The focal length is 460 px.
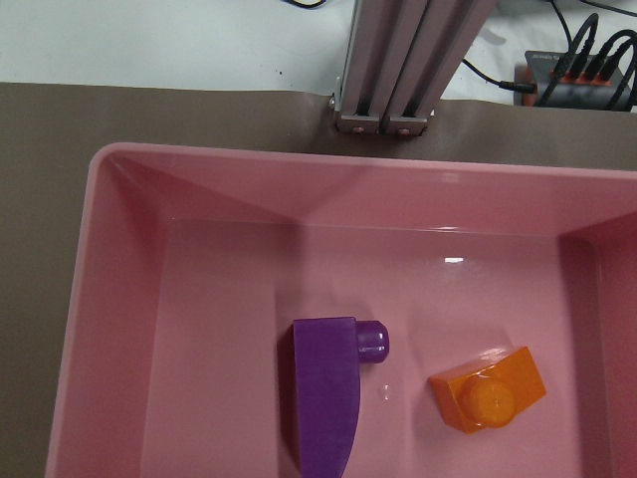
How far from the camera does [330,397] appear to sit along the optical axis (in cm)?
27.0

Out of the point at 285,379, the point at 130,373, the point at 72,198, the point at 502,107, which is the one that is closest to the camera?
the point at 130,373

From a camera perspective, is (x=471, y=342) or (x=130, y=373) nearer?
(x=130, y=373)

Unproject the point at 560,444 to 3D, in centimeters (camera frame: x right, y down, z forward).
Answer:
(15.8, 13.3, 30.2)

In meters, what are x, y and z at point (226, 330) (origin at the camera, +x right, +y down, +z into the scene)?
(-0.061, 0.059, 0.307)

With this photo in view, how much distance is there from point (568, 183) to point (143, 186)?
23.3 centimetres

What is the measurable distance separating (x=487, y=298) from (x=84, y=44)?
45.4cm

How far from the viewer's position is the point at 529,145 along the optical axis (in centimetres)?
34.8

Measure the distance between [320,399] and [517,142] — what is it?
23.6 cm

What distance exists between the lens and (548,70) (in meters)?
0.453

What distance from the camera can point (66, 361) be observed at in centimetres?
20.4

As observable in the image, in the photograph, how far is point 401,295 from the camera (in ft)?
1.043

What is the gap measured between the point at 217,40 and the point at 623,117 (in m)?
0.379

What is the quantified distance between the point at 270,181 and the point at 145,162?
6.5 cm

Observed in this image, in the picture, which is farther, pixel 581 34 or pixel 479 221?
pixel 581 34

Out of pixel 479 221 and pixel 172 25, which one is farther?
pixel 172 25

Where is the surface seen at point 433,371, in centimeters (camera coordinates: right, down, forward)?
(7.6, 8.7, 30.8)

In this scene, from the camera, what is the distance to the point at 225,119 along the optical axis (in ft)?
1.119

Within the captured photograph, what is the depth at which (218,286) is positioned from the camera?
0.313 m

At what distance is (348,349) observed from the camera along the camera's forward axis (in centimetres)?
27.7

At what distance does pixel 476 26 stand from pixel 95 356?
9.75 inches

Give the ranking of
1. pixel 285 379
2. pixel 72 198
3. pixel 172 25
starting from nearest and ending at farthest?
pixel 285 379 → pixel 72 198 → pixel 172 25

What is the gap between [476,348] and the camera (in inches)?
12.31
